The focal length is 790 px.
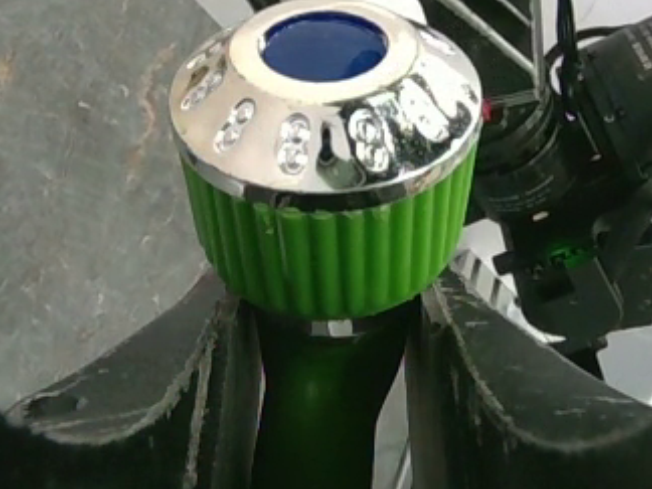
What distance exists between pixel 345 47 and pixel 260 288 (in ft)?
0.104

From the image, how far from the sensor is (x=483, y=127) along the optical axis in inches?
11.15

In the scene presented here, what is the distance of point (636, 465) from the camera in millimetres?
33

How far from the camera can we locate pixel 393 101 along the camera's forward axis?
0.090 m

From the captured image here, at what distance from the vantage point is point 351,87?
9.0 cm

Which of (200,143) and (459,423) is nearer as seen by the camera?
(459,423)

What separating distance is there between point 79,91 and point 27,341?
0.202 metres

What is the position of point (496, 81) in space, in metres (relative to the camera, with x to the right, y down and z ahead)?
(0.051, -0.049, 0.230)

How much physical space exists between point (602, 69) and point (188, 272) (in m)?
0.296

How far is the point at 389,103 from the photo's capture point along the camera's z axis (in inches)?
3.52

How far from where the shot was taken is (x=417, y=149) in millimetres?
89

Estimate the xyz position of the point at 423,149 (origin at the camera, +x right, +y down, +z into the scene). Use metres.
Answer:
(0.011, -0.011, 0.089)

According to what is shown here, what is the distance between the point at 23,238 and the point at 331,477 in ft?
1.209

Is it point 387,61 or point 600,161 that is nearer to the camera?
point 387,61

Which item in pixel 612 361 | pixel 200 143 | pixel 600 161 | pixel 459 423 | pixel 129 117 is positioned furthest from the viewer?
pixel 129 117

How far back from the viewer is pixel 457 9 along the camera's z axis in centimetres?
20.7

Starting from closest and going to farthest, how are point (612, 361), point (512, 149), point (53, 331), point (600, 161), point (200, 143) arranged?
point (200, 143) → point (512, 149) → point (600, 161) → point (53, 331) → point (612, 361)

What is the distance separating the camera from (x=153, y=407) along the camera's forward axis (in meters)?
0.076

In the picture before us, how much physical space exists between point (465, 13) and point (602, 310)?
19.3cm

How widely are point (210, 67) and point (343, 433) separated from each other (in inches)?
1.98

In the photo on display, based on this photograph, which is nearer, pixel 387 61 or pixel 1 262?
pixel 387 61

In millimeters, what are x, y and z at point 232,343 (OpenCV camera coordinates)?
(-12, 12, 101)

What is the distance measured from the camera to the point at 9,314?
0.403m
